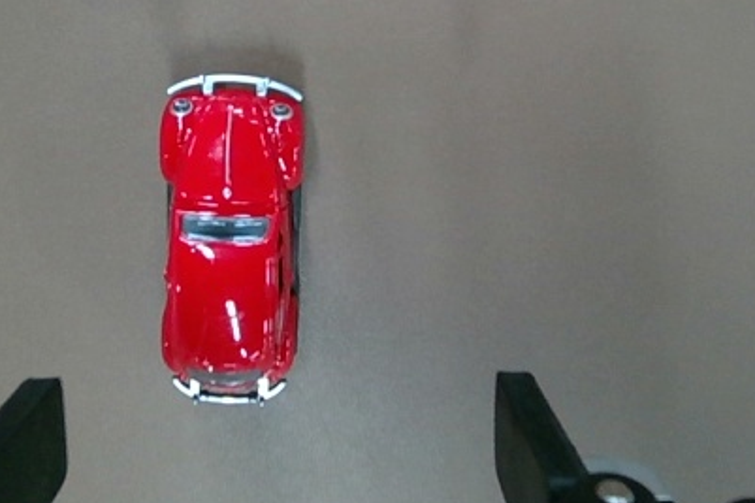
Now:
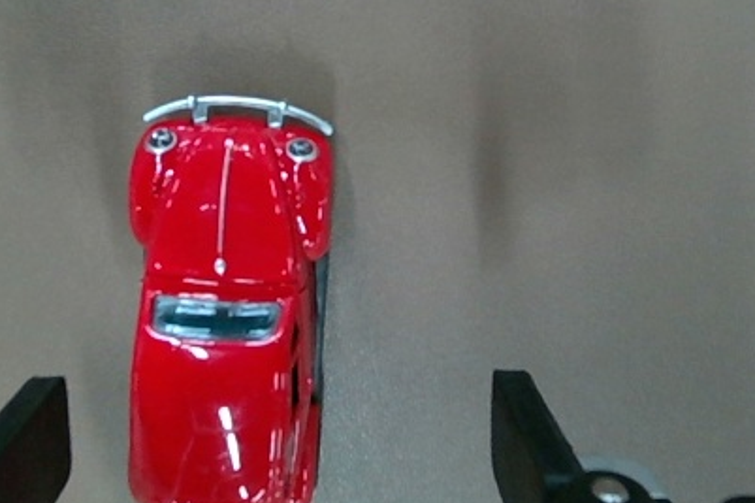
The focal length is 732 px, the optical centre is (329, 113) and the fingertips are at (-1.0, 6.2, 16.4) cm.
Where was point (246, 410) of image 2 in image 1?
[248, 290]
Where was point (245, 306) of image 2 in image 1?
[244, 219]
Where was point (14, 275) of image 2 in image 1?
[69, 210]
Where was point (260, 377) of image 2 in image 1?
[255, 269]
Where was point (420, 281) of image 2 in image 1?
[368, 205]
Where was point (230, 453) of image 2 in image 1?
[233, 325]
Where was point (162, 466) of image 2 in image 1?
[189, 333]
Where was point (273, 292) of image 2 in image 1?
[263, 210]
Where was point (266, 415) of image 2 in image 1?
[260, 296]
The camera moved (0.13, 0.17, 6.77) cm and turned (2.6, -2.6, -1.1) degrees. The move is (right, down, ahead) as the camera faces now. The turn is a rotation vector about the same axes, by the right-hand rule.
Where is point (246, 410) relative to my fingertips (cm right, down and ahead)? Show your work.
Same point in image 1: (248, 290)
Lens distortion: small
With the camera's turn undone = (248, 290) rotated by (-2.6, 2.6, 1.1) degrees = (277, 323)
Disparity in y = 323 − 410 = -87 px
Pixels from centre = 323 − 113 = 210 px
Depth = (focal length × move down − pixels from centre × move ahead) / disparity = (732 × 0.17 − 210 × 6.77) / (-87) = (124.44 − 1421.7) / (-87) = -1297.26 / (-87) = 14.9 cm
Right of the camera = (x − centre x) × depth / focal length = (246 − 329) × 14.9 / 732 = -1.7 cm
Down from the camera = (y − centre y) × depth / focal length = (410 − 113) × 14.9 / 732 = 6.0 cm
Offset = (right, down, depth) − fingertips = (-1.7, 6.0, 14.9) − (-1.0, 6.2, 16.4) = (-0.7, -0.2, -1.5) cm
Between the fingers? yes
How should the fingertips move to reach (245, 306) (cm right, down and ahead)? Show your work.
Same point in image 1: (244, 219)
Lens distortion: small
With the camera's turn undone = (244, 219) rotated by (-2.6, 2.6, 1.1) degrees = (275, 251)
Disparity in y = 251 − 306 = -55 px
Pixels from centre = 251 − 113 = 138 px
Depth = (focal length × move down − pixels from centre × move ahead) / disparity = (732 × 0.17 − 138 × 6.77) / (-55) = (124.44 − 934.26) / (-55) = -809.82 / (-55) = 14.7 cm
Right of the camera = (x − centre x) × depth / focal length = (245 − 329) × 14.7 / 732 = -1.7 cm
Down from the camera = (y − centre y) × depth / focal length = (306 − 113) × 14.7 / 732 = 3.9 cm
Offset = (right, down, depth) − fingertips = (-1.7, 3.9, 14.7) − (-1.0, 6.2, 16.4) = (-0.7, -2.3, -1.7) cm
Between the fingers? no
